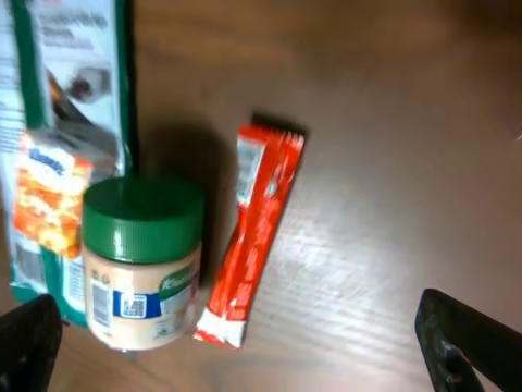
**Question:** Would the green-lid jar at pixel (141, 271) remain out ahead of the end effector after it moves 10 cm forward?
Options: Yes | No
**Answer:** No

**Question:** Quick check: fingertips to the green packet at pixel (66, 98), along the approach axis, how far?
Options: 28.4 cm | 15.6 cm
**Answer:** 15.6 cm

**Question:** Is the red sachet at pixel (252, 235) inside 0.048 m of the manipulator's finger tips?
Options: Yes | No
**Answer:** No

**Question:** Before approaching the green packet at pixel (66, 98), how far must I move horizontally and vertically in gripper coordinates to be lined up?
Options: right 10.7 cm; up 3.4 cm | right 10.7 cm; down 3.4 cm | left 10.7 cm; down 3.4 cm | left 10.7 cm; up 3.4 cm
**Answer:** left 10.7 cm; up 3.4 cm

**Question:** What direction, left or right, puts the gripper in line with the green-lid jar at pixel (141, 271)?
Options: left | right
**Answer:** left

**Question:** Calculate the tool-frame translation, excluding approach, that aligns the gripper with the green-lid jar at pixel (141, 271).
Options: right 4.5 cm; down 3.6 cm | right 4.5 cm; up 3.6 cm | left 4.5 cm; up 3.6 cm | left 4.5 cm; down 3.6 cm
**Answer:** left 4.5 cm; down 3.6 cm

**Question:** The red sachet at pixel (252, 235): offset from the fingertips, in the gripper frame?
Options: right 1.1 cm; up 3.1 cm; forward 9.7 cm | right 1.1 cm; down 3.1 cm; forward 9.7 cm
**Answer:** right 1.1 cm; down 3.1 cm; forward 9.7 cm

